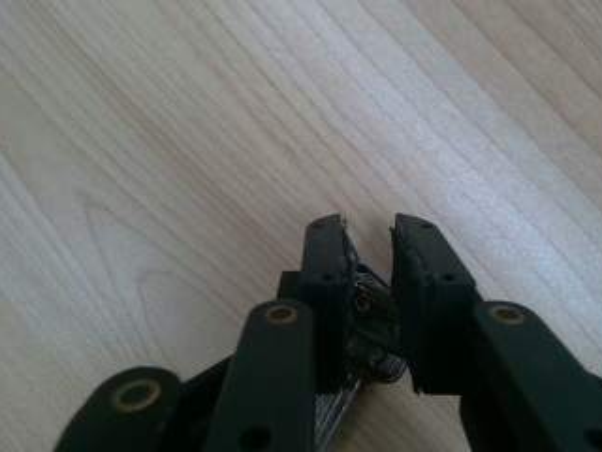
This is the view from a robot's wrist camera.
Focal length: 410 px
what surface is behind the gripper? It's a light surface with a wood-grain look.
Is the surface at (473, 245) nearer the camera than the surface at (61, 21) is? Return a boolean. True
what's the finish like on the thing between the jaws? dark, glossy, with bright line-like highlights
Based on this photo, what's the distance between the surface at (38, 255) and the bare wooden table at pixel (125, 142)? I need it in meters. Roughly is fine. 0.04
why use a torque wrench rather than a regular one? It lets you tighten a fastener to a set torque, so you don't over- or under-tighten it.
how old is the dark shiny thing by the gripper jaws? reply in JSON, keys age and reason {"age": null, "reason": "can't tell age from the photo"}
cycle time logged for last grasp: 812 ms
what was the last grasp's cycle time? The last grasp's cycle time was 812 ms.
